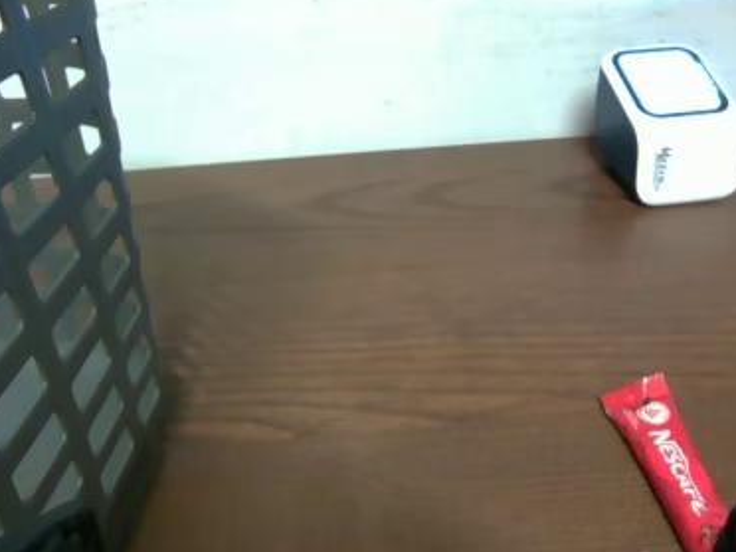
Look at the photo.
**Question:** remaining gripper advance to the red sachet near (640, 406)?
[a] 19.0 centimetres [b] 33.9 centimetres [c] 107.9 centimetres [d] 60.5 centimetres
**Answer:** [a] 19.0 centimetres

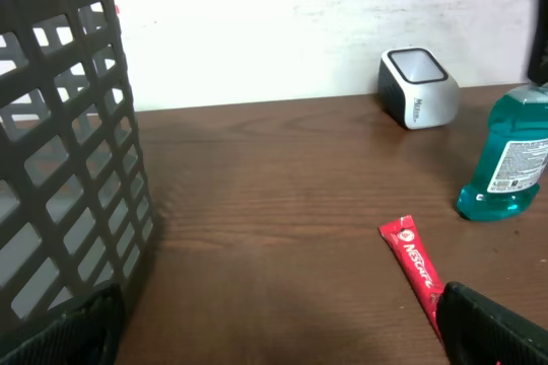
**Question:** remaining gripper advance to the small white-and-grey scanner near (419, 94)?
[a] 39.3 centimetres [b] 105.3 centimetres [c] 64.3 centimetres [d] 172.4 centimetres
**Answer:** [a] 39.3 centimetres

